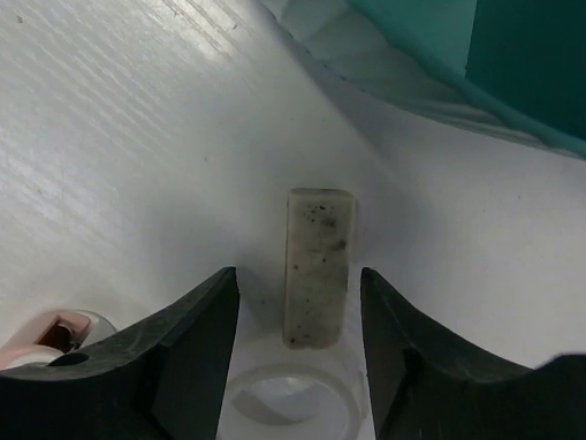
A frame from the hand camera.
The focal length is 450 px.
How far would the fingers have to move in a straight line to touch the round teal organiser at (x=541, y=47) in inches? 3.8
